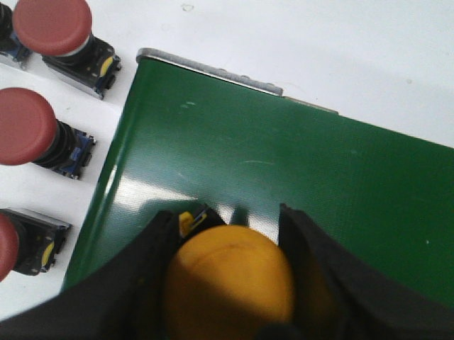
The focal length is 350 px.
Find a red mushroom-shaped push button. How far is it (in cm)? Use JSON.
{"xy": [27, 117], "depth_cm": 16.6}
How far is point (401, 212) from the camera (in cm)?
18.4
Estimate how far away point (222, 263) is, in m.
0.100
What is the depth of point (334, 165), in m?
0.185
